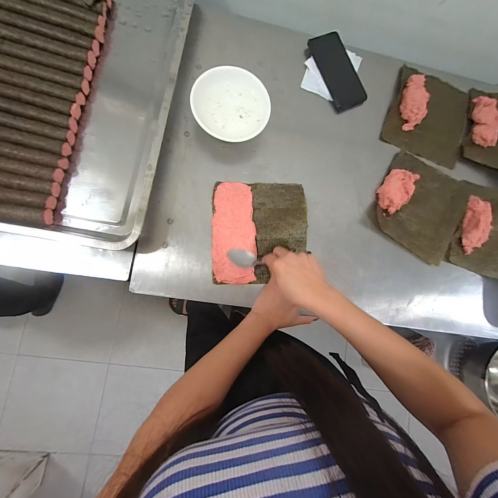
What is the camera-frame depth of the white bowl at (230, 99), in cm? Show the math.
Edges: (190, 104), (271, 104)
Real size across the view: about 15.7 cm
Apparent size = 271 - 190 = 81 px
Focal length: about 240 px
Distance = focal length * real size / apparent size = 240 * 15.7 / 81 = 46.5 cm
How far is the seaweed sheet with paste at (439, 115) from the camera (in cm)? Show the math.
Edges: (438, 78), (413, 154)
Real size across the view: about 18.1 cm
Apparent size = sqrt((438 - 413)^2 + (154 - 78)^2) = 80 px
Distance = focal length * real size / apparent size = 240 * 18.1 / 80 = 54.3 cm
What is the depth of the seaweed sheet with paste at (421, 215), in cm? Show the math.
Edges: (375, 194), (454, 233)
Real size across the view: about 18.6 cm
Apparent size = sqrt((454 - 375)^2 + (233 - 194)^2) = 88 px
Distance = focal length * real size / apparent size = 240 * 18.6 / 88 = 50.7 cm
